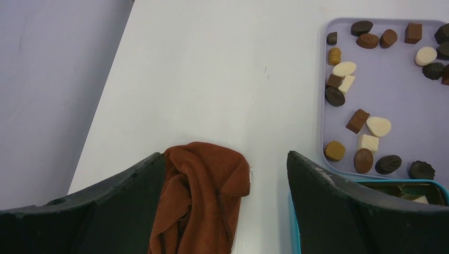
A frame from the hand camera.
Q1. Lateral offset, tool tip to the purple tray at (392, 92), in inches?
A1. Close to 11.0 in right.

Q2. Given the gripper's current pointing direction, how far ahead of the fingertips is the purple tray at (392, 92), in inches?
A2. It's 8.1 in.

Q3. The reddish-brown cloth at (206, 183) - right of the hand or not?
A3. Nope.

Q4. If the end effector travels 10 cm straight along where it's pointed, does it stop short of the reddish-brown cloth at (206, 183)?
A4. Nope.

